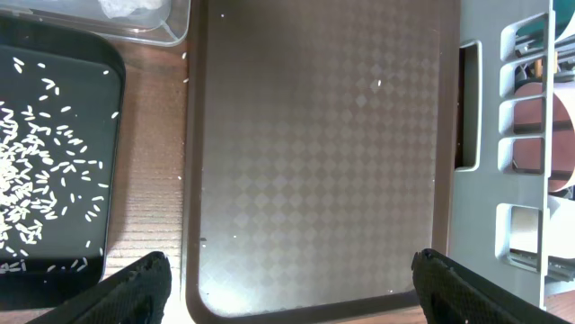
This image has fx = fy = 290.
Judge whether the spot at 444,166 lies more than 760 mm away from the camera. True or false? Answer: false
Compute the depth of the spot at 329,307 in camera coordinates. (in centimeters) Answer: 30.7 cm
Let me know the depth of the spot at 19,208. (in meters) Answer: 0.216 m
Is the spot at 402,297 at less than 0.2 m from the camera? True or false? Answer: false
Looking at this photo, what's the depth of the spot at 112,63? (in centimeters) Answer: 23.3 cm
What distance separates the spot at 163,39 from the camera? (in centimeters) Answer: 24.6 cm
